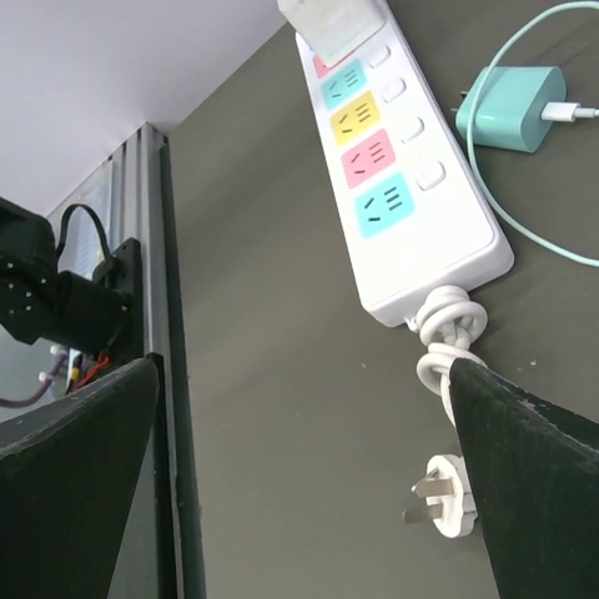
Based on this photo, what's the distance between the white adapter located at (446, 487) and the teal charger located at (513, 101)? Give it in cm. Approx. 19.9 cm.
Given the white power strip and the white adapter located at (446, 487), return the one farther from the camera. The white power strip.
